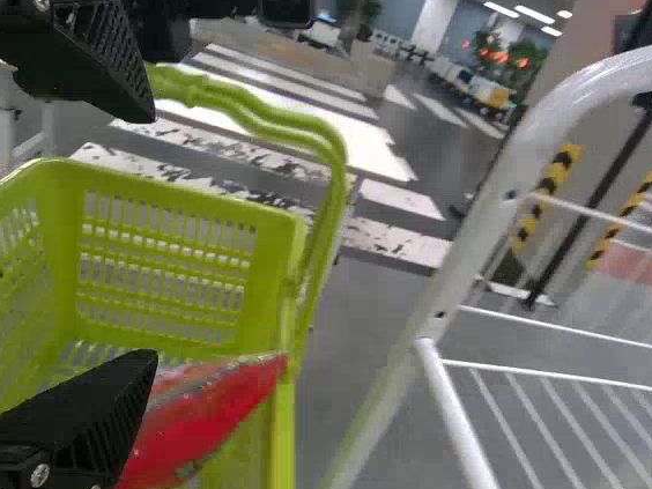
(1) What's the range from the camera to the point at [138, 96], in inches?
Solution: 7.0 in
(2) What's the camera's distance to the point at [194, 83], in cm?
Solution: 23.9 cm
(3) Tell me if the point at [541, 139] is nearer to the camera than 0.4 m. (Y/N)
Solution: Y
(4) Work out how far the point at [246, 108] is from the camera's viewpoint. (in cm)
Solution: 25.0 cm
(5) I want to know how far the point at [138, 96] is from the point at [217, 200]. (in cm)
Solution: 24.4 cm
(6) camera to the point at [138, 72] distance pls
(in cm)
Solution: 17.7 cm
